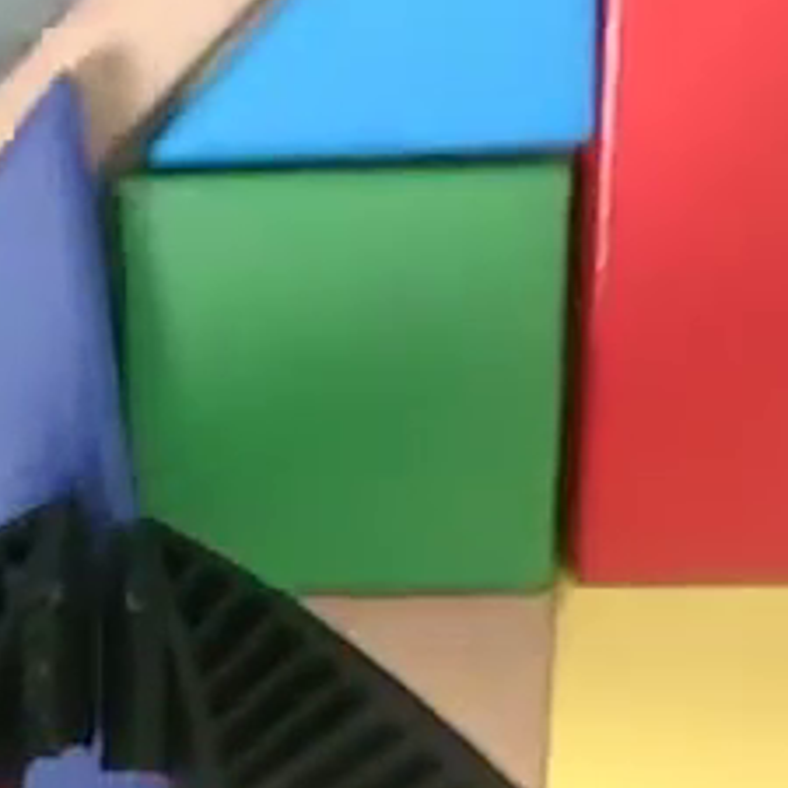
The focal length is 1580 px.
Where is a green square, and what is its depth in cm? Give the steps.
Position in the image: (341, 334)
Edges: (127, 376), (558, 376)
Span in the image = 558 - 127 = 431 px
Actual span ≈ 3.5 cm
Depth = focal length × actual span / span in the image = 1580 × 3.5 / 431 = 12.8 cm
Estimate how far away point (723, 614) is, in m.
0.134
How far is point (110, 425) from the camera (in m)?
0.126
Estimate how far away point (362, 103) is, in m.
0.123
